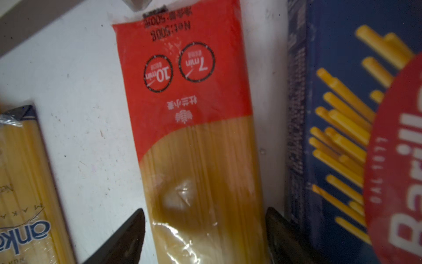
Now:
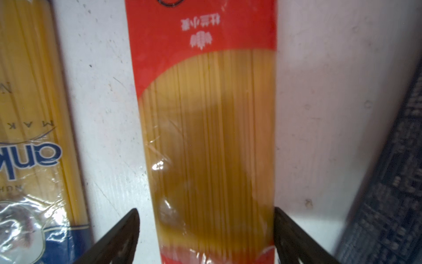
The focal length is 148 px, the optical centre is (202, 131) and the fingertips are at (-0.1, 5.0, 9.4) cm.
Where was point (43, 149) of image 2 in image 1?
[36, 226]
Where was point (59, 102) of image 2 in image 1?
[46, 187]
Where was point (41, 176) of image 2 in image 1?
[36, 248]
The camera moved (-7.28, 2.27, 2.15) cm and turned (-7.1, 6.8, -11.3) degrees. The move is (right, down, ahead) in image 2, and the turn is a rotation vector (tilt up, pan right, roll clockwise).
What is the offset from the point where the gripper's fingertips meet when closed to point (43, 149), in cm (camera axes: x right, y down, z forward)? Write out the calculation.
Match in image 1: (36, 226)
Lens distortion: small
Without the rotation = (36, 226) rotated by (7.1, -6.8, 11.3) degrees = (-14, 176)
Parallax in x = -14 - 43 = -57 px
Pixels from centre = -14 - 202 = -216 px
Depth = (focal length * move right - pixels from centre * move ahead) / parallax = (148 * (-7.28) - (-216) * 2.15) / (-57) = (-1077.44 - (-464.4)) / (-57) = -613.04 / (-57) = 10.8 cm
Right of the camera = (x - centre x) * depth / focal length = (43 - 202) * 10.8 / 148 = -11.6 cm
Down from the camera = (y - centre y) * depth / focal length = (149 - 131) * 10.8 / 148 = 1.3 cm
Offset = (right, down, depth) - fingertips = (-11.6, 1.3, 10.8) - (-0.1, 5.0, 9.4) = (-11.5, -3.7, 1.4) cm
Between the fingers? no
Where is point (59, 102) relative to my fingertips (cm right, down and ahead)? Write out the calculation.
Match in image 1: (46, 187)
Lens distortion: small
Without the rotation = (46, 187) rotated by (7.1, -6.8, 11.3) degrees = (1, 137)
Parallax in x = 1 - 59 = -58 px
Pixels from centre = 1 - 202 = -201 px
Depth = (focal length * move right - pixels from centre * move ahead) / parallax = (148 * (-7.28) - (-201) * 2.15) / (-58) = (-1077.44 - (-432.15)) / (-58) = -645.29 / (-58) = 11.1 cm
Right of the camera = (x - centre x) * depth / focal length = (59 - 202) * 11.1 / 148 = -10.7 cm
Down from the camera = (y - centre y) * depth / focal length = (102 - 131) * 11.1 / 148 = -2.2 cm
Offset = (right, down, depth) - fingertips = (-10.7, -2.2, 11.1) - (-0.1, 5.0, 9.4) = (-10.6, -7.2, 1.7) cm
Between the fingers? no
